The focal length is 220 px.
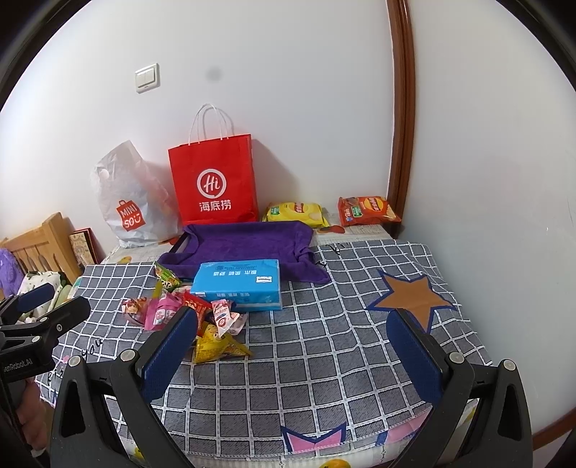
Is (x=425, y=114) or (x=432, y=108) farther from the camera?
(x=425, y=114)

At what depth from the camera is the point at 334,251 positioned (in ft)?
1.73

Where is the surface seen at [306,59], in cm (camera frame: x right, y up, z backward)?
(3.8, 53.2, -47.3)

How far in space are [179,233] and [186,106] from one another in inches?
15.63

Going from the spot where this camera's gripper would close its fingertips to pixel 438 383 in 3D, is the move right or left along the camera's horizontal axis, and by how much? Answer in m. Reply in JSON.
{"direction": "right", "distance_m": 0.049}

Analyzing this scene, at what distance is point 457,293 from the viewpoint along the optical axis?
0.44 m

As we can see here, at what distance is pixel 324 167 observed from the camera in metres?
0.67

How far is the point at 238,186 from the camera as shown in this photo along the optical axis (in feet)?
1.86

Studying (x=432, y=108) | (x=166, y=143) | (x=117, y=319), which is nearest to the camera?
(x=117, y=319)

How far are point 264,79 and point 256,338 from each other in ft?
2.10

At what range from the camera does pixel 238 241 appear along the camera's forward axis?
584mm

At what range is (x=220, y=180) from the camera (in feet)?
1.82

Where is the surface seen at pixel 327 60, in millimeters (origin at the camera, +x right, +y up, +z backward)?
(100, 538, -476)

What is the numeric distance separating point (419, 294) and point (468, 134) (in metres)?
0.38

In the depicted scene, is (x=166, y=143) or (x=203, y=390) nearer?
(x=203, y=390)

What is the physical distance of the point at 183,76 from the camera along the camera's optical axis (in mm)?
454

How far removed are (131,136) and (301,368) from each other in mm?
798

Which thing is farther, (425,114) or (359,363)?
(425,114)

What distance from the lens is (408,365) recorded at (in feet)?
0.25

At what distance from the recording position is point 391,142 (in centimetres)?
62.8

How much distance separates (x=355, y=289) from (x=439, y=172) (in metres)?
0.40

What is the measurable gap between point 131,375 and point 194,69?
0.72m

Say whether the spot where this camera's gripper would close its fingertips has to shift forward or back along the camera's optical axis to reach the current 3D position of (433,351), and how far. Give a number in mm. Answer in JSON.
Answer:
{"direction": "back", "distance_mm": 63}

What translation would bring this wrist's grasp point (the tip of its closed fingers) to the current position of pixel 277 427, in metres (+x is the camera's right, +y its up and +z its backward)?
(-0.021, -0.187, -0.076)

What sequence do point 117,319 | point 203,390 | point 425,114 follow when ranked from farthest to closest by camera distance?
point 425,114
point 117,319
point 203,390

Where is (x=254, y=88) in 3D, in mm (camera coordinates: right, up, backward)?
(-109, 446, -512)

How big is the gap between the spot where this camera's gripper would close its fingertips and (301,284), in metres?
0.31
